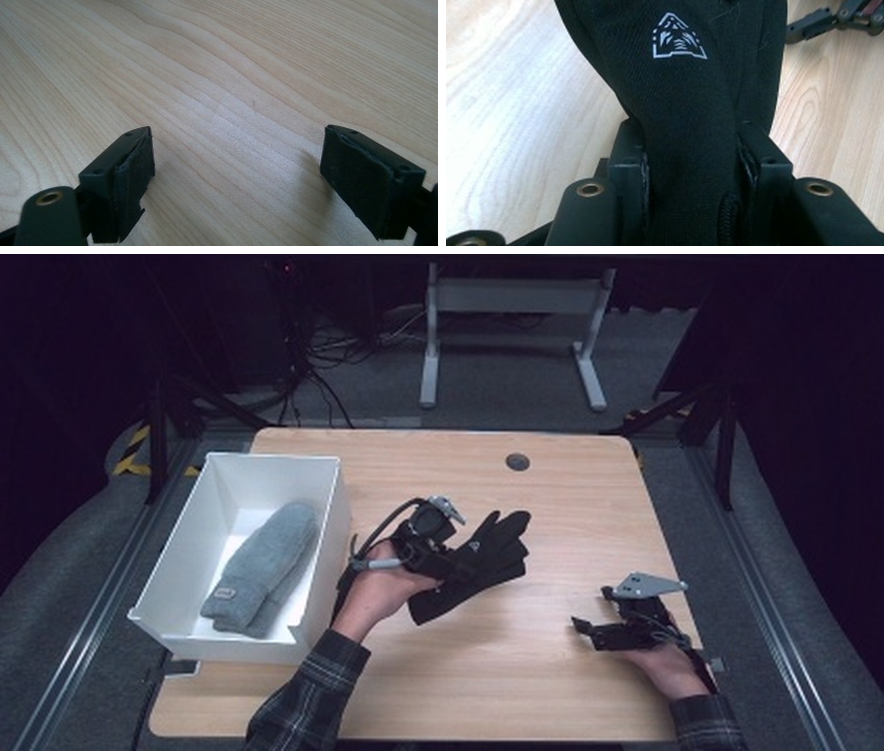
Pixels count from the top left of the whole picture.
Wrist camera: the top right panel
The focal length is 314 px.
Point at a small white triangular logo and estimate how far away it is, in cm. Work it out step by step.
Position in the image: (678, 38)
Edges: (652, 35), (697, 35)
Size in pixels = 697 - 652 = 45 px
True size: about 1.4 cm
Depth = focal length * true size / size in pixels = 314 * 1.4 / 45 = 9.8 cm
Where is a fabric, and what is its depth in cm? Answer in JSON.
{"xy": [691, 161], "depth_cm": 8.8}
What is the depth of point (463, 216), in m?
0.177
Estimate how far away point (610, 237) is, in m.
0.061
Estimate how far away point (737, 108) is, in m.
0.110
